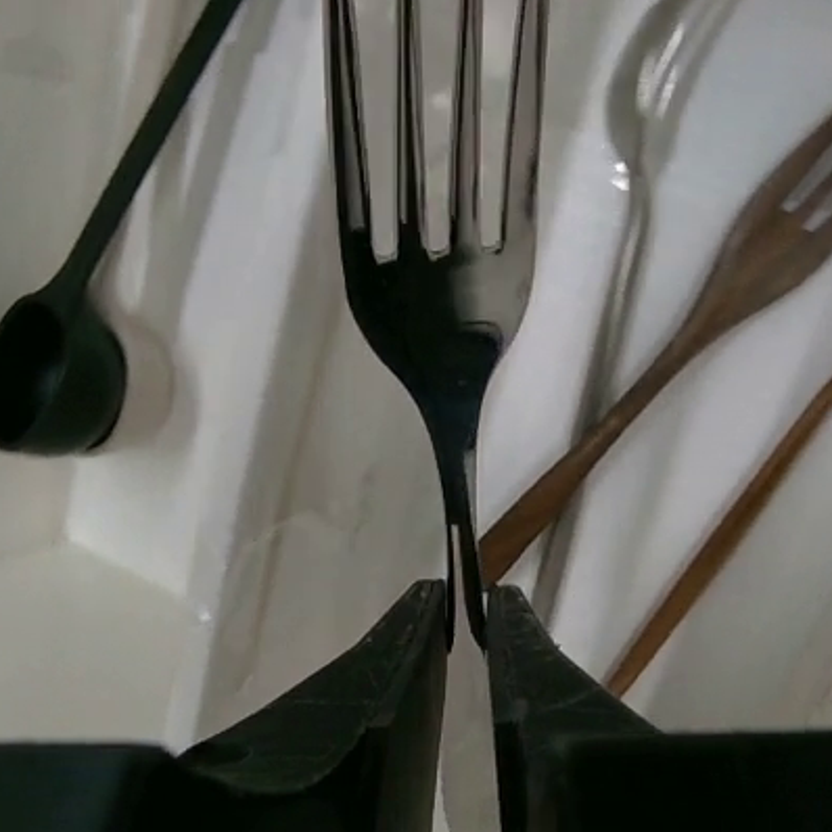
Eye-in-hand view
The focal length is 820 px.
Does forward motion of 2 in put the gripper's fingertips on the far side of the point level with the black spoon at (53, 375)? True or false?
False.
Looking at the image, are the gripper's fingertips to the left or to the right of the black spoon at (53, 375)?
Right.
